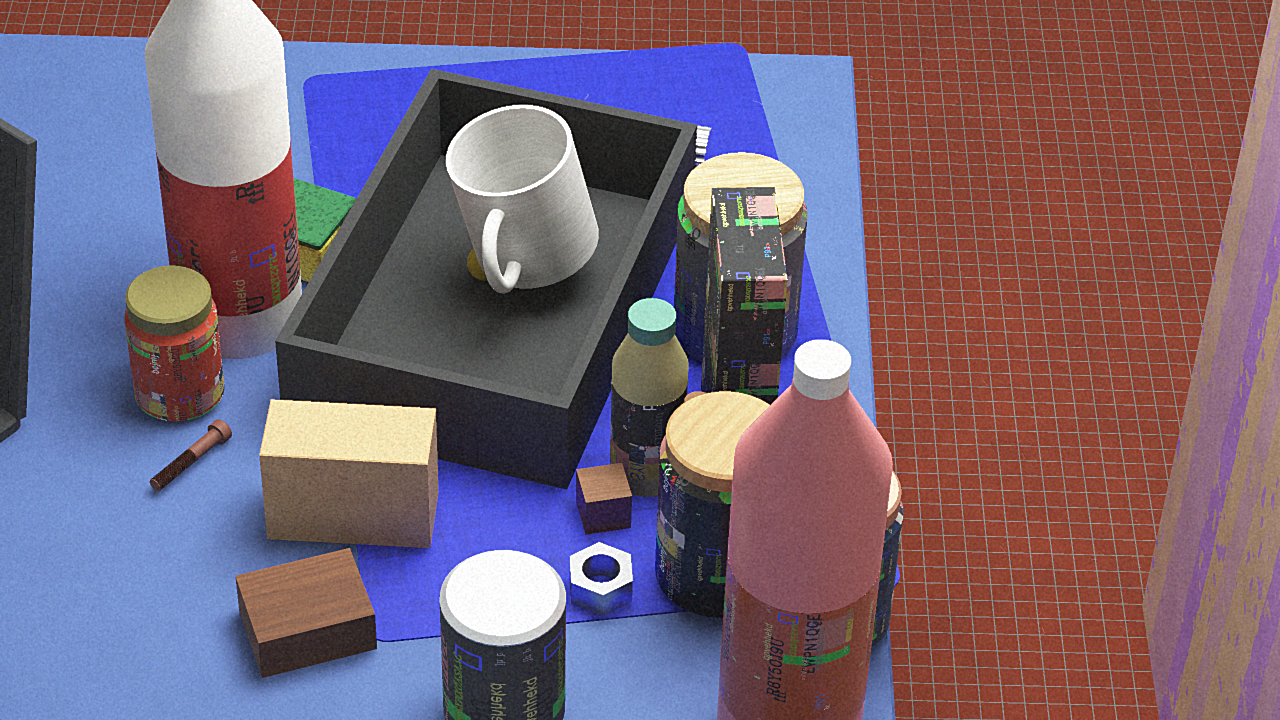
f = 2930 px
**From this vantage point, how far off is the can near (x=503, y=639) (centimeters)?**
169

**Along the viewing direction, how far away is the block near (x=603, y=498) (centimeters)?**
187

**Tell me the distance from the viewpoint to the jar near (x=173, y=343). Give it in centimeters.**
190

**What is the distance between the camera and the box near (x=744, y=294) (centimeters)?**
181

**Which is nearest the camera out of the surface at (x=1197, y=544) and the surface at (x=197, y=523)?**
surface at (x=197, y=523)

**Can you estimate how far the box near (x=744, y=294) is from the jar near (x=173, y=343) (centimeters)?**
38

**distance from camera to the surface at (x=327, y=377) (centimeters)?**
192

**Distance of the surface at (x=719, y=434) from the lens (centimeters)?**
178

